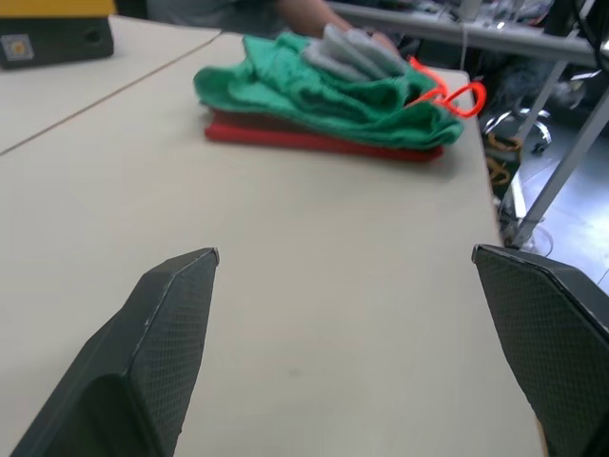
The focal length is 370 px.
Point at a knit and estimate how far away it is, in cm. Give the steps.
Location: (273, 83)
Edge pixels: (233, 66), (457, 119)
Size in the image = √((457 − 233)² + (119 − 66)²) = 230 px
Actual size ≈ 21.3 cm
Distance = focal length × actual size ÷ size in the image = 370 × 21.3 ÷ 230 = 34.3 cm
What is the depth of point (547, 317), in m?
0.071
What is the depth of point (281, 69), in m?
0.384
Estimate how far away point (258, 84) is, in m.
0.363
